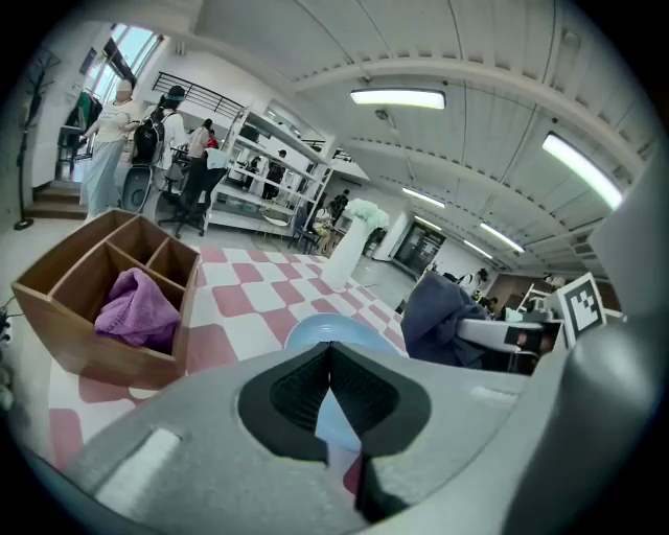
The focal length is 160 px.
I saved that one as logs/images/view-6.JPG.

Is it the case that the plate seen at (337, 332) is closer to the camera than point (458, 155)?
yes
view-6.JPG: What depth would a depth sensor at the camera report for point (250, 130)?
170cm
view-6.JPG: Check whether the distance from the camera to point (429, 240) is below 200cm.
no
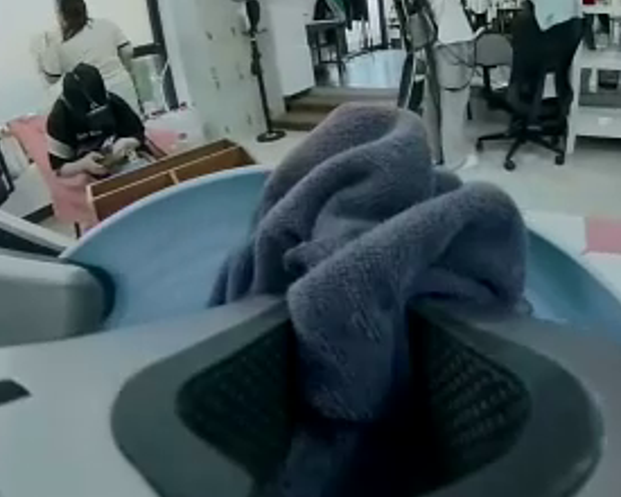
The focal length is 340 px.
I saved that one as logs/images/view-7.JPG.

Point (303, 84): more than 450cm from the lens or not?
no
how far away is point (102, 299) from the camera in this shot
13cm
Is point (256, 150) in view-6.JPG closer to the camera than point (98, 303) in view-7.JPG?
no
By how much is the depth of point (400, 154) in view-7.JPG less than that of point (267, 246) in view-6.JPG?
247cm
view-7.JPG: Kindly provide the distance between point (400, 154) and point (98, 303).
12cm
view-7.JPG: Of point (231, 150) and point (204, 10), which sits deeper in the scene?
point (204, 10)
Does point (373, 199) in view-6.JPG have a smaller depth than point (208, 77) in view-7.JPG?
no
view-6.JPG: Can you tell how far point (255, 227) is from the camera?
267cm
